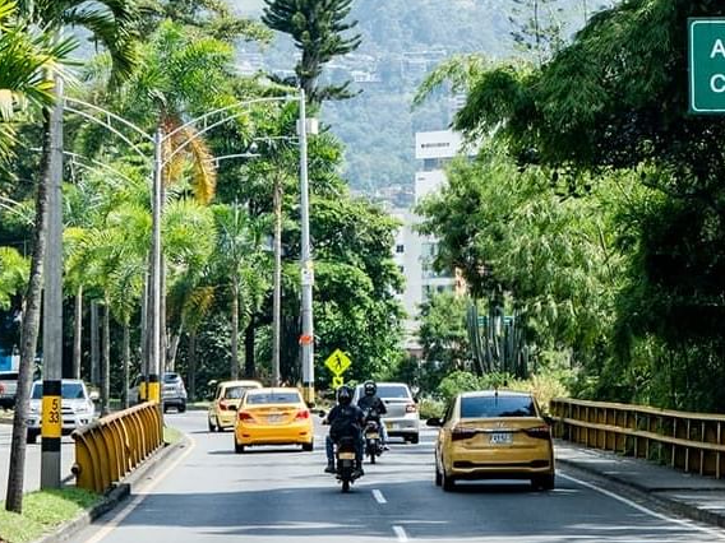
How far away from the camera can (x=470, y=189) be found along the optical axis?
65.5 meters

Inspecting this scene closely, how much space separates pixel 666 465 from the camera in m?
36.0

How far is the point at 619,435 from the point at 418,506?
1469 cm

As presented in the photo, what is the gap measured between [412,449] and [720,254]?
15.5 meters

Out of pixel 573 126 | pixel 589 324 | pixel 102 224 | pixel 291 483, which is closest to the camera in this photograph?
pixel 573 126

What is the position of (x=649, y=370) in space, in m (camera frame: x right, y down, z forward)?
(6.29, 2.17, 43.97)

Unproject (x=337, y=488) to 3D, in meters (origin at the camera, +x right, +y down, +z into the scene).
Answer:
(-0.40, 3.49, 31.97)

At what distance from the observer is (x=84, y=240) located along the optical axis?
73.4 meters

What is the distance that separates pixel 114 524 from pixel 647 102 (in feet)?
31.1

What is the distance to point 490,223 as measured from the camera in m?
61.7

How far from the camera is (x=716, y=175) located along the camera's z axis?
3306 cm

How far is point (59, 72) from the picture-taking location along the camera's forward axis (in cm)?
2038

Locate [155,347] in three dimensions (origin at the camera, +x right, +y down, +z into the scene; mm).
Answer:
(-5235, 1918, 50138)

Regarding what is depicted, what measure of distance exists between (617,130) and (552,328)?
25.6 meters

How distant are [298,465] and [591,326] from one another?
15.0 m

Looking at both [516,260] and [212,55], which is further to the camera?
[212,55]

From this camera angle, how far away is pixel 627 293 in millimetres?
36638

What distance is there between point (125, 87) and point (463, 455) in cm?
4673

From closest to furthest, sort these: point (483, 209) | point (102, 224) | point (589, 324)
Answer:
point (589, 324) → point (483, 209) → point (102, 224)

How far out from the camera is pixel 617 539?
869 inches

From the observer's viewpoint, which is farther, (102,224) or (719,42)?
(102,224)

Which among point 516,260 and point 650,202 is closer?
point 650,202

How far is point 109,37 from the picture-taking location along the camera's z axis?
23731 millimetres
